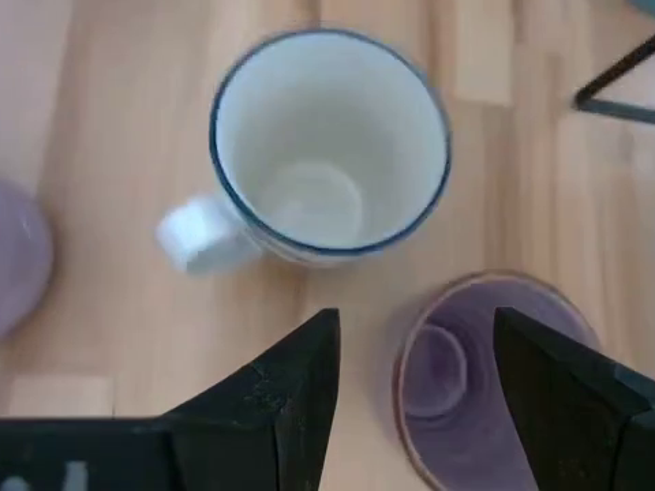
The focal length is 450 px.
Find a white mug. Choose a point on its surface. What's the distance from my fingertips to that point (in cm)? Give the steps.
Where the fingertips would meet: pixel (423, 324), depth ≈ 10.9 cm
White mug: pixel (324, 83), depth ≈ 18.3 cm
Ahead = object depth - fingertip depth = 18.3 - 10.9 = 7.4 cm
Right of the fingertips ≈ -3.4 cm
Down from the fingertips ≈ -8.7 cm
Straight-line distance = sqrt(ahead^2 + right^2 + down^2) = sqrt(7.4^2 + (-3.4)^2 + (-8.7)^2) = 11.9 cm
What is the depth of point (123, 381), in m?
0.218
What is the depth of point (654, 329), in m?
0.299
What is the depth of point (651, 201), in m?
0.317
